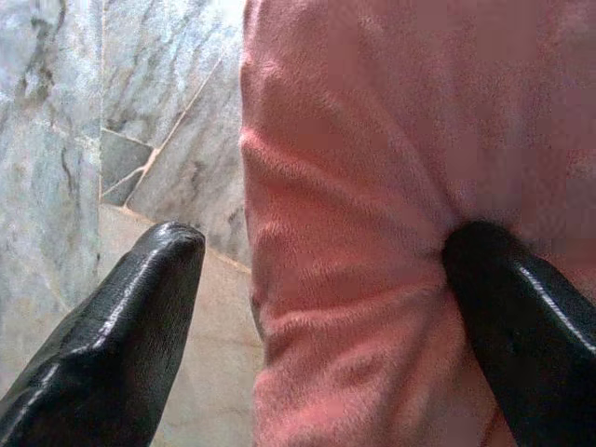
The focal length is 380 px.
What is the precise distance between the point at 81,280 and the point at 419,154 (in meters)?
0.555

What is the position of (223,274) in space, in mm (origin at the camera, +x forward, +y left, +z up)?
(486, 101, -63)

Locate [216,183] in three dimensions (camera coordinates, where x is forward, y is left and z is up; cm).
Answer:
(52.6, 11.8, 5.7)

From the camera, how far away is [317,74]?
0.289ft

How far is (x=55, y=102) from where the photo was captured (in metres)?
0.628

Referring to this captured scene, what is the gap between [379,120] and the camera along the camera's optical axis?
3.49 inches

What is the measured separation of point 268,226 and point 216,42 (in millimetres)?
601

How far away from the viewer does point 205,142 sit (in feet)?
1.804

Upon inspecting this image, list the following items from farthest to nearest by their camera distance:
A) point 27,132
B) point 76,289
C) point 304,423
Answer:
point 27,132 > point 76,289 > point 304,423

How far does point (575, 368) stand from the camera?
58 mm

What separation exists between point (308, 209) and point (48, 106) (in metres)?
0.709

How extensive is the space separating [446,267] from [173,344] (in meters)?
0.070

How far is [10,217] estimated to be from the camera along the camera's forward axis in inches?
22.61

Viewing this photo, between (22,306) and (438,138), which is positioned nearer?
(438,138)

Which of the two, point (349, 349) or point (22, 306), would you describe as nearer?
point (349, 349)

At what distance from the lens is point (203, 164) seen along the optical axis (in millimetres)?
539

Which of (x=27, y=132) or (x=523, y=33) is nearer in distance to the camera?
(x=523, y=33)

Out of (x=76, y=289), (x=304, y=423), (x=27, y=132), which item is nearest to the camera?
(x=304, y=423)

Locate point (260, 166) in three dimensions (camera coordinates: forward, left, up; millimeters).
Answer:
(99, 11, 15)

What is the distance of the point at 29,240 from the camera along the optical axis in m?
0.557

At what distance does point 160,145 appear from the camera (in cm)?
56.2

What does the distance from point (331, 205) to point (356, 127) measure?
2.0cm
